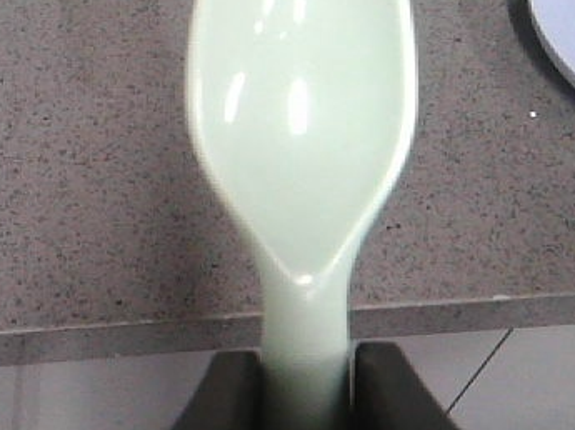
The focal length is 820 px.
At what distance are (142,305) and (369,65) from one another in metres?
0.32

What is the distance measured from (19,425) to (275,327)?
0.47 m

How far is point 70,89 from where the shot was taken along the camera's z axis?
0.49 metres

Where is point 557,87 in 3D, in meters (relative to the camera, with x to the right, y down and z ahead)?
(0.175, -0.083, 0.529)

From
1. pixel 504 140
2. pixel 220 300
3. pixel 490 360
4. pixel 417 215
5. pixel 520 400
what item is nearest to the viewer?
pixel 220 300

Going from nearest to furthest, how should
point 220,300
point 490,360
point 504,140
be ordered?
1. point 220,300
2. point 504,140
3. point 490,360

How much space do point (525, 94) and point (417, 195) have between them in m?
0.11

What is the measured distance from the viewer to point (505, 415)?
0.66 metres

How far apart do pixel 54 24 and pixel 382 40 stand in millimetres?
440

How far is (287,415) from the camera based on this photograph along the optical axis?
0.12 metres

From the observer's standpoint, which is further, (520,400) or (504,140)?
(520,400)

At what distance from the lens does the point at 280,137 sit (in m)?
0.12

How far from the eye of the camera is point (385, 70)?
0.12 metres

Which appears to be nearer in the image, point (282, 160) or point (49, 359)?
point (282, 160)

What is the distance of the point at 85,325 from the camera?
41.5 cm

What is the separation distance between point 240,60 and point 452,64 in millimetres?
435

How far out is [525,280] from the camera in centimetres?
45.1

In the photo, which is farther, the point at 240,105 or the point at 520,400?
the point at 520,400

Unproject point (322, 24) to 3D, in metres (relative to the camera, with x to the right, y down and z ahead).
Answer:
(0.005, -0.028, 0.120)

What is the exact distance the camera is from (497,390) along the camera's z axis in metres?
0.60

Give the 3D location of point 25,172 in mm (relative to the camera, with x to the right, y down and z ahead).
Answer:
(-145, -24, 459)

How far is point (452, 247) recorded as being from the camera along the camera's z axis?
459 mm

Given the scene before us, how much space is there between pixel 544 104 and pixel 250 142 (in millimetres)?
439
